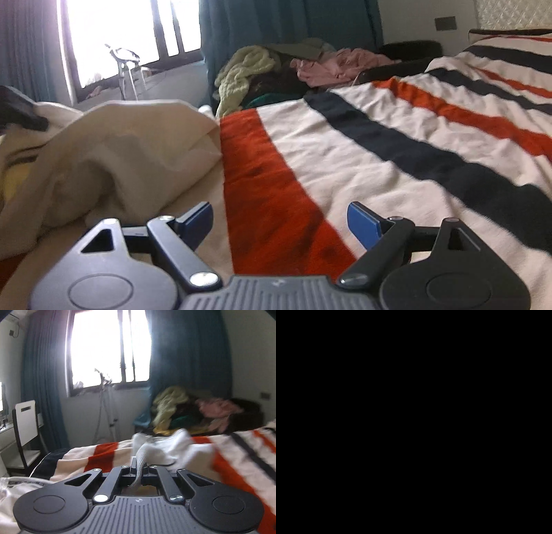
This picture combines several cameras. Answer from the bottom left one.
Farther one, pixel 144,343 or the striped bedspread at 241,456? pixel 144,343
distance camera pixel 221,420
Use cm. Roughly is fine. 111
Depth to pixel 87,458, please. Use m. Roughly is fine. 0.42
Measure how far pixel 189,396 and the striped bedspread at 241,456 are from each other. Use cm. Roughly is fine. 114
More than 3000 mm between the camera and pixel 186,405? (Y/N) N
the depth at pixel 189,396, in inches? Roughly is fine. 55
